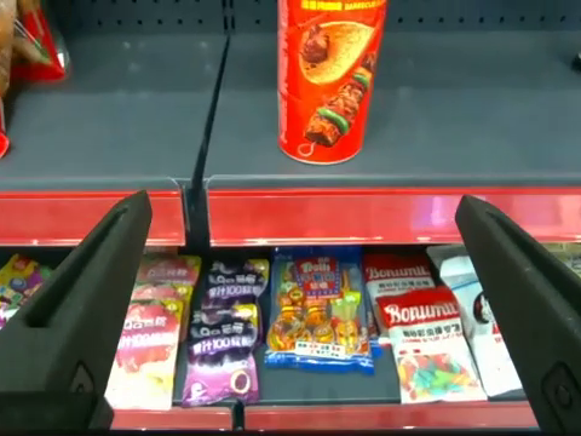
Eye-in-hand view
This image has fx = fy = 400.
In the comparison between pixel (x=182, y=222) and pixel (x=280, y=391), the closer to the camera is pixel (x=182, y=222).
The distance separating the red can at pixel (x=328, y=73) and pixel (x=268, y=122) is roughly 9.7 cm.
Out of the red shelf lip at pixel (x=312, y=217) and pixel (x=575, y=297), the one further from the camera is the red shelf lip at pixel (x=312, y=217).
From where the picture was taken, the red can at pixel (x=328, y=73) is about 24.4 cm away.
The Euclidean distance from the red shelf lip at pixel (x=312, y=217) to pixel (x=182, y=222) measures 9.1 cm.
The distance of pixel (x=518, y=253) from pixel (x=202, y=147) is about 25.2 cm.
